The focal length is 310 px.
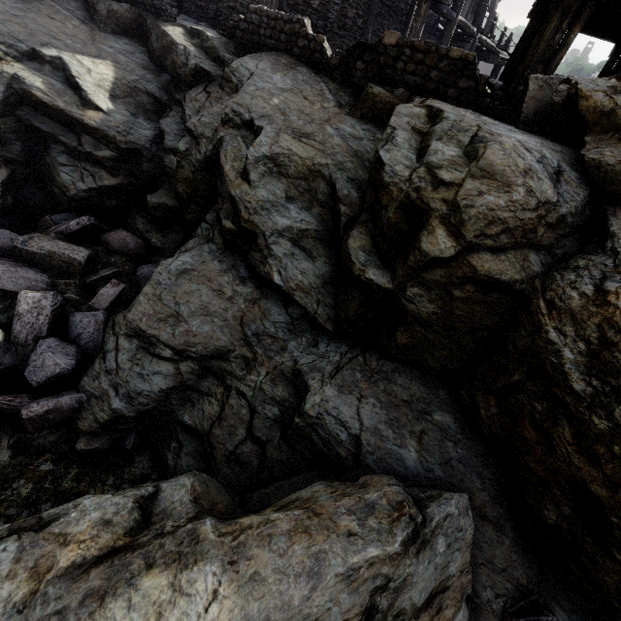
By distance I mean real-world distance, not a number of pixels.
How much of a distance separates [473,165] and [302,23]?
19.4 ft

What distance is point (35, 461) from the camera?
476 centimetres

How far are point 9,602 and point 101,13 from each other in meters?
11.2

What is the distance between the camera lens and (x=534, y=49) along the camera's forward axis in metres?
8.90

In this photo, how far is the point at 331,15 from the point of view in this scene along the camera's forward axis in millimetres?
10875

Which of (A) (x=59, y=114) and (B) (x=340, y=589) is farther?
(A) (x=59, y=114)

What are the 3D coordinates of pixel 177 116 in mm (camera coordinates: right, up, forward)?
(-3354, 4866, 7805)

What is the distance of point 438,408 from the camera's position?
14.9 ft

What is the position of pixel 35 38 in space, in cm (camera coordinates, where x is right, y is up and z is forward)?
(-585, 578, 660)

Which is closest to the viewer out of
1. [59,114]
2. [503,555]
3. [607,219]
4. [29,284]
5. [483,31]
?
[607,219]

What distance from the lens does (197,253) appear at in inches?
239

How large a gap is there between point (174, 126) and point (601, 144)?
8.28m

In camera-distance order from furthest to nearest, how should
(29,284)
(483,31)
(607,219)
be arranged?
1. (483,31)
2. (29,284)
3. (607,219)

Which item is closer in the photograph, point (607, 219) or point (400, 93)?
point (607, 219)

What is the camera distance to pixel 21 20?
658cm

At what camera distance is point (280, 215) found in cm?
565

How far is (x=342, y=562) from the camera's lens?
2.50 meters

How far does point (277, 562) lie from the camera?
2.44 metres

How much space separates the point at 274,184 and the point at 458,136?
10.3ft

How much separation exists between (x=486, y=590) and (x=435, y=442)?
1.67 meters

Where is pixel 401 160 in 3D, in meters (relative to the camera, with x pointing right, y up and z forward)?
(1.21, 2.00, 4.14)

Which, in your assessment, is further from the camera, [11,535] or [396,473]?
[396,473]

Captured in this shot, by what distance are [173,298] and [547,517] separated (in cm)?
604
